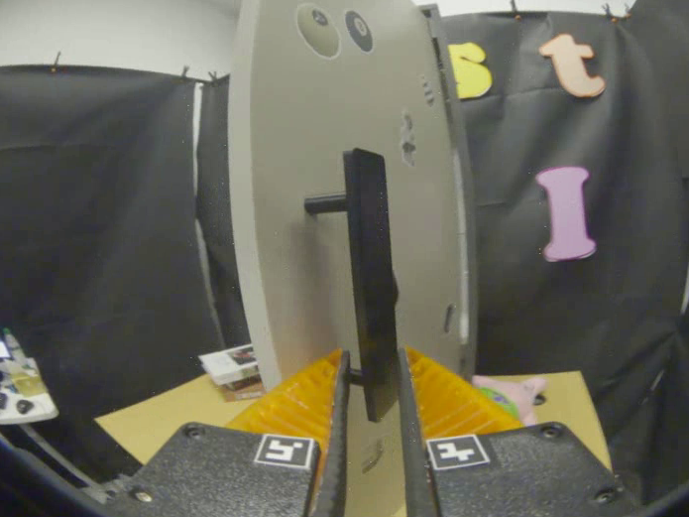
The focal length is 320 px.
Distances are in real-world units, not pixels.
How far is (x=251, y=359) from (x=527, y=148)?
1.10 metres

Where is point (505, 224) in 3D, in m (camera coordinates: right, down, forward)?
(0.482, -0.111, 0.889)

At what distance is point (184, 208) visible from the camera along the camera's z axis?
1242 mm

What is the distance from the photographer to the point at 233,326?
1.32 metres

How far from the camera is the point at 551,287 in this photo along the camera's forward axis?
2.817 ft

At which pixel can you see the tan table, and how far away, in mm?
[163, 426], 647 mm

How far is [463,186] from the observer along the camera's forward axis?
0.43m

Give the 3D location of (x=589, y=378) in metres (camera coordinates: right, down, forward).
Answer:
(0.856, 0.522, 0.842)

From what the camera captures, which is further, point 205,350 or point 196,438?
point 205,350

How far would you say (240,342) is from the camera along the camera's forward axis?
1319 mm

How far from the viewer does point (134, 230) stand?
1067 millimetres

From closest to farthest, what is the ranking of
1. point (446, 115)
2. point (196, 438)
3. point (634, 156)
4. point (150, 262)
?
point (196, 438) < point (446, 115) < point (634, 156) < point (150, 262)

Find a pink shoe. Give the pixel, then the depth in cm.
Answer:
(515, 391), 58.7 cm

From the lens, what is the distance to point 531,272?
878mm

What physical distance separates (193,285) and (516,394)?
1.24 meters

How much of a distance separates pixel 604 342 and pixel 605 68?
1.07m

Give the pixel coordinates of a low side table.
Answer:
[13,413]

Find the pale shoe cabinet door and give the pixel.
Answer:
(291,212)

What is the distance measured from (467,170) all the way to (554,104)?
695 millimetres

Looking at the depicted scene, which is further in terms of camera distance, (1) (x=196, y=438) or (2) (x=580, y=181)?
(2) (x=580, y=181)

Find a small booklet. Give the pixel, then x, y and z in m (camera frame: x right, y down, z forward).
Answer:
[232,364], at (-0.327, 0.355, 0.859)

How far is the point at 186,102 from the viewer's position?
1189 millimetres
